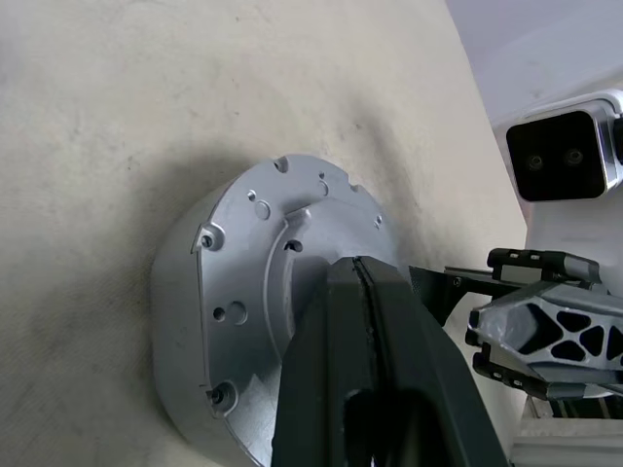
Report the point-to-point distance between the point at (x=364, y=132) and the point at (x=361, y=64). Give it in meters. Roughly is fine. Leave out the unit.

0.06

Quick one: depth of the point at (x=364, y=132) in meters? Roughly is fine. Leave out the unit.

0.24

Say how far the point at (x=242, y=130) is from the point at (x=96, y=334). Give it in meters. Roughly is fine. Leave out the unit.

0.09

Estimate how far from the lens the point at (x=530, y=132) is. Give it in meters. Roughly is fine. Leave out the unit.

0.17

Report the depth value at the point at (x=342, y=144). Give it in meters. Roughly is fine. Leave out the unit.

0.21

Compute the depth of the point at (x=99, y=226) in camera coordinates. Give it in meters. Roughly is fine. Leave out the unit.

0.10

